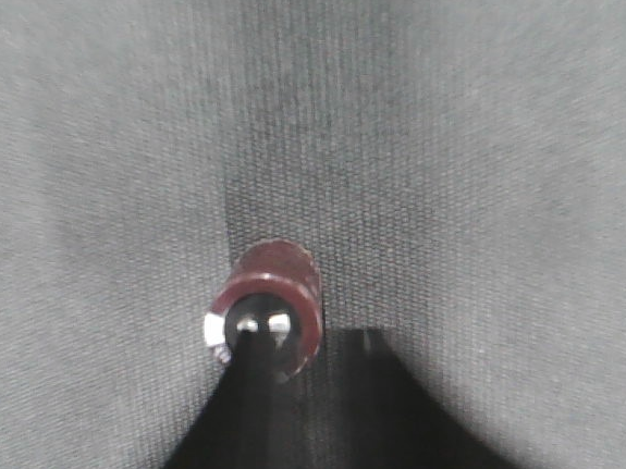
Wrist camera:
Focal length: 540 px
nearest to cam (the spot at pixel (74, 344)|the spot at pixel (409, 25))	the spot at pixel (409, 25)
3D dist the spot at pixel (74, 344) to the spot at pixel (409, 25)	14.4 centimetres
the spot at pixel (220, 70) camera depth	15.8 centimetres
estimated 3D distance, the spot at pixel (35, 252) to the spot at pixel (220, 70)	8.2 centimetres
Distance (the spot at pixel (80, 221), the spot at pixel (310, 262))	7.4 centimetres
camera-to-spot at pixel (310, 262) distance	16.0 centimetres
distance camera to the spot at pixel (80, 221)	16.8 centimetres
